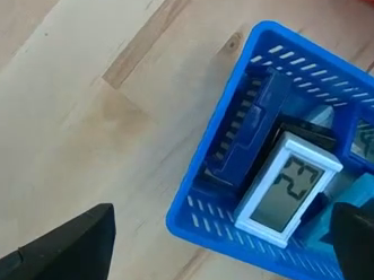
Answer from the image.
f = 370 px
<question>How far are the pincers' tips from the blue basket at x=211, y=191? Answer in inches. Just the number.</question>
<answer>4.8</answer>
